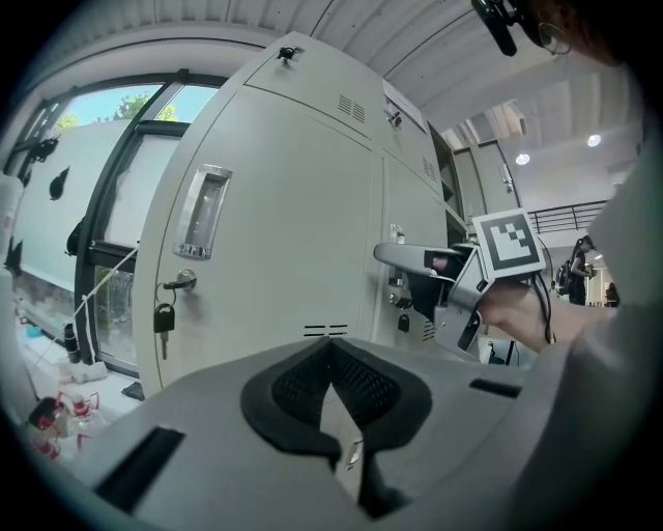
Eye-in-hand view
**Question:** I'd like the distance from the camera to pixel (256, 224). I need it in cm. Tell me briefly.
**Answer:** Its depth is about 17 centimeters.

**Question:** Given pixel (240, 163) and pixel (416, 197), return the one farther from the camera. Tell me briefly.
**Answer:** Pixel (416, 197) is the more distant one.

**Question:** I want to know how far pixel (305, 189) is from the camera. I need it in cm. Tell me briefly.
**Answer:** About 20 centimeters from the camera.

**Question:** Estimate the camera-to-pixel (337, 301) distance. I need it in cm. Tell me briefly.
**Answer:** Looks like 21 centimeters.

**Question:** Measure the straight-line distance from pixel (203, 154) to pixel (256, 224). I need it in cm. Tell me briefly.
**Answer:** Approximately 12 centimeters.

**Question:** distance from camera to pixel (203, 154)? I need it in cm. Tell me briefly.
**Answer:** 14 centimeters from the camera.

